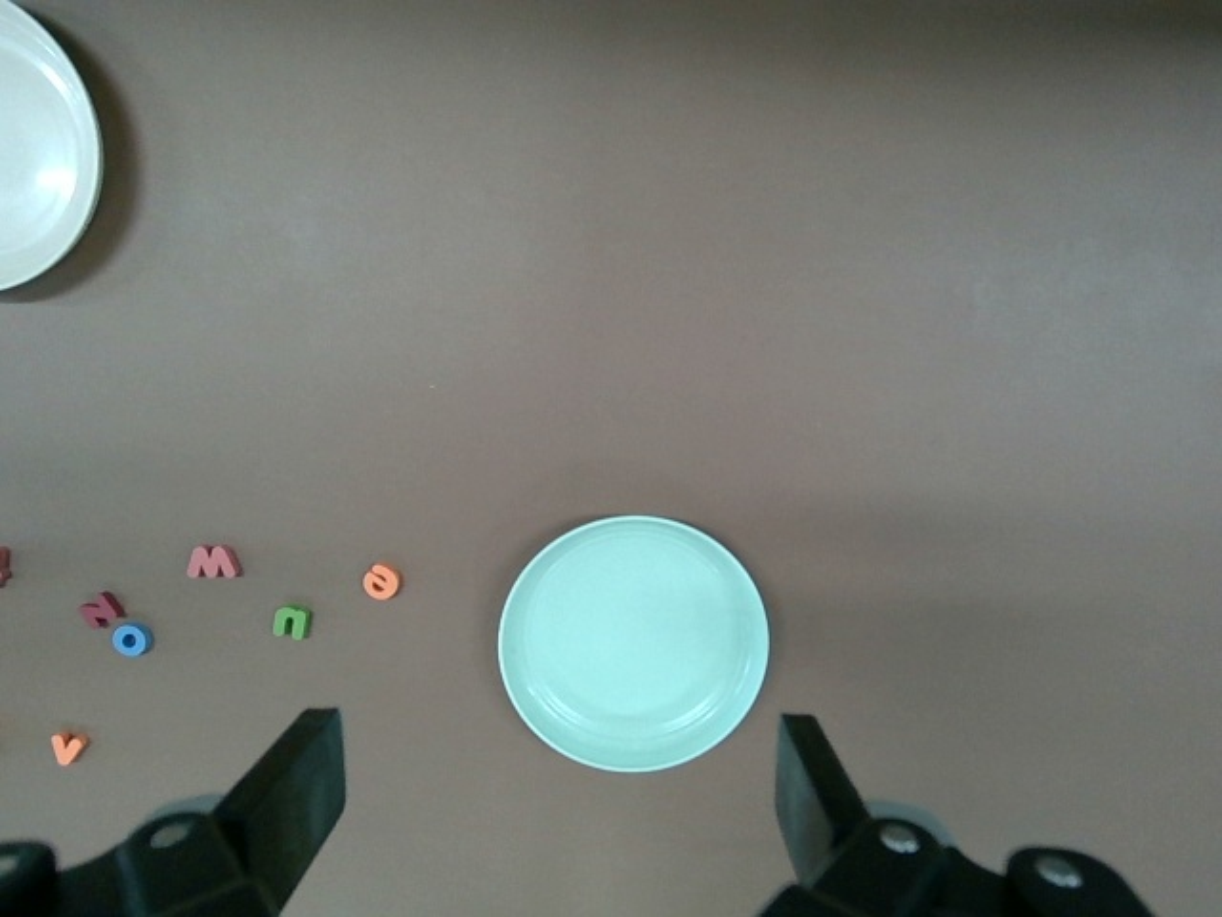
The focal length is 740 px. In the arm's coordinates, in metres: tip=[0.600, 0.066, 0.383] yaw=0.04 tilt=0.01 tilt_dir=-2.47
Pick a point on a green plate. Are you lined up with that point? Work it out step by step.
Green plate: at (632, 644)
Going straight down, the gripper lands at: (600, 478)
Offset right in the picture ≈ 0.023 m
Offset up in the picture ≈ -0.128 m
Picture right, in the arm's axes = (cos(yaw), sin(yaw)) = (cos(0.04), sin(0.04)) = (0.999, 0.040)
Picture up, in the arm's axes = (-sin(yaw), cos(yaw)) = (-0.040, 0.999)
Move = offset right × picture right + offset up × picture up = 0.023 × (0.999, 0.040) + (-0.128) × (-0.040, 0.999) = (0.028, -0.127) m
Goal = tip + move = (0.600, 0.066) + (0.028, -0.127) = (0.628, -0.061) m
Length of the move = √(0.028² + (-0.127)²) = 0.130 m
Lined up (within 0.02 m)? 0.130 ≥ 0.02, so no
